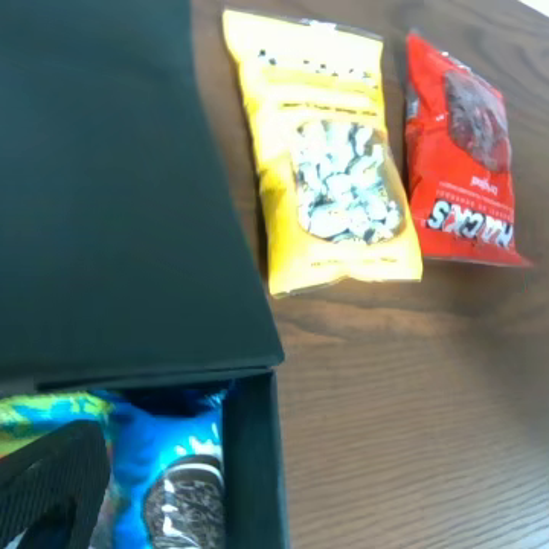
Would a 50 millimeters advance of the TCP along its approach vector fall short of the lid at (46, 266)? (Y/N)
Y
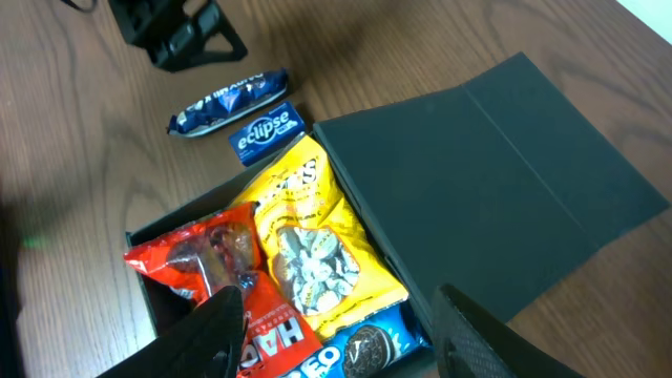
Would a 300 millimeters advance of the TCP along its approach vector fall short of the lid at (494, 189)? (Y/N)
N
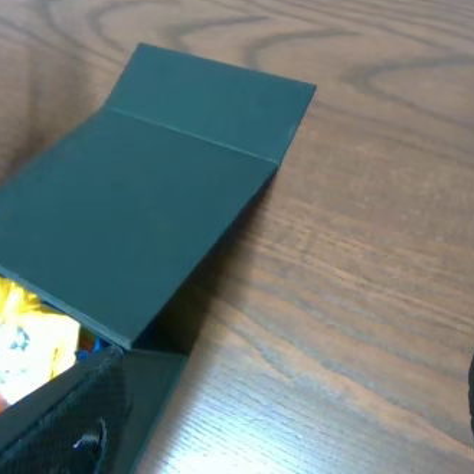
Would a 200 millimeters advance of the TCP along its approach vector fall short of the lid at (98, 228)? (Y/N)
Y
